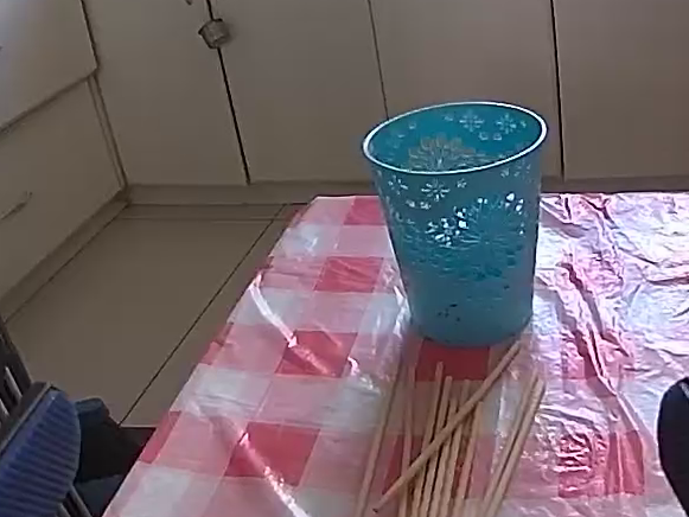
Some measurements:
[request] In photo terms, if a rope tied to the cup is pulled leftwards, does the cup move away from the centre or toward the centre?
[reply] toward the centre
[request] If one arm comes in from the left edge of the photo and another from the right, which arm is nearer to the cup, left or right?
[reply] right
